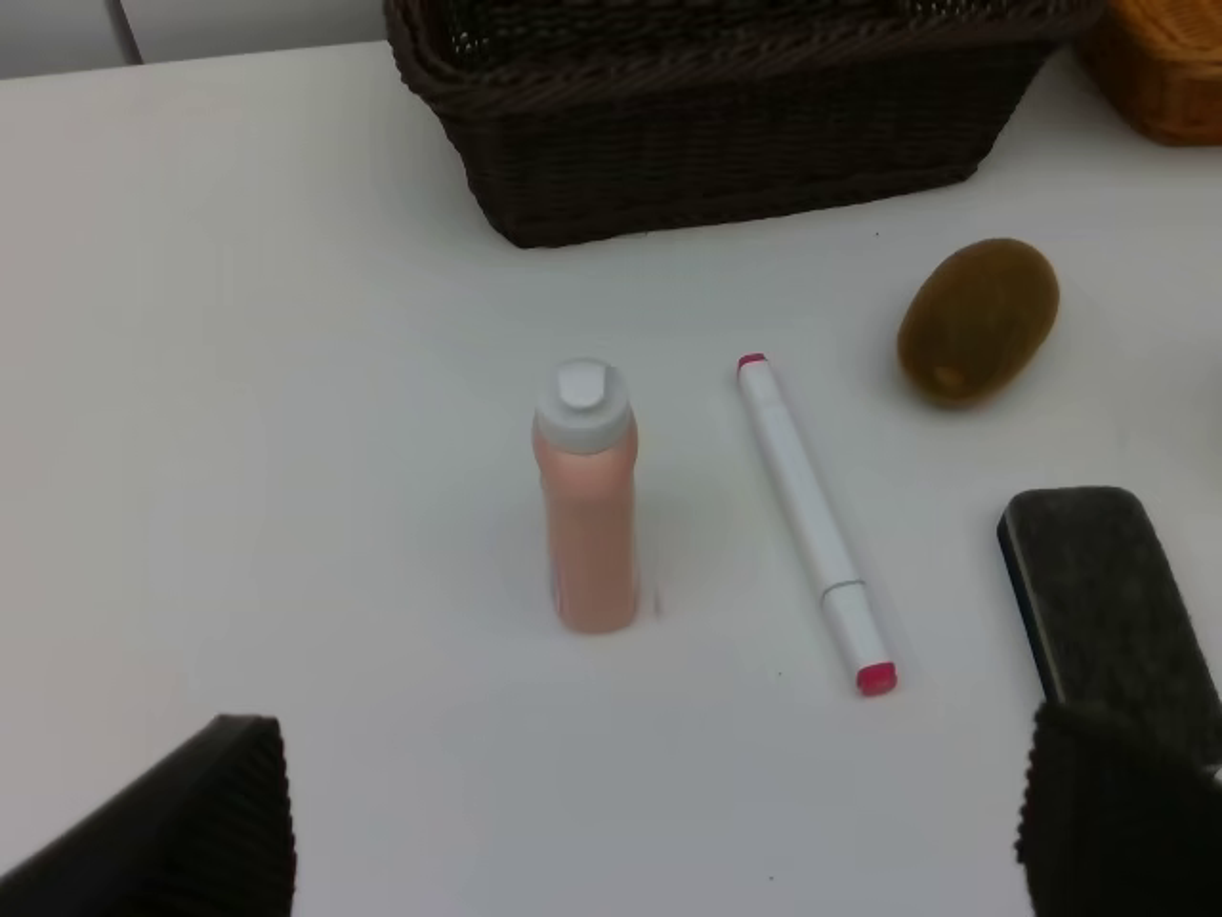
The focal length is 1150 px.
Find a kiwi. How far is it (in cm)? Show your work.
Location: (978, 319)
Endpoints: (919, 391), (1036, 250)
Span in the image = √((1036 − 919)² + (391 − 250)²) = 183 px
Actual span ≈ 7.3 cm
Distance = focal length × actual span / span in the image = 1150 × 7.3 / 183 = 45.9 cm
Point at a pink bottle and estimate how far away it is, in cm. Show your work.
Location: (583, 415)
Endpoints: (545, 495), (632, 495)
Span in the image = 632 − 545 = 87 px
Actual span ≈ 2.8 cm
Distance = focal length × actual span / span in the image = 1150 × 2.8 / 87 = 37.0 cm
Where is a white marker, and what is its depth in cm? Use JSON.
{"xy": [837, 583], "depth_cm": 42.6}
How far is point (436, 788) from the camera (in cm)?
39.9
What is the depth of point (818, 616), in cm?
43.7
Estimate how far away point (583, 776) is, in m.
0.40
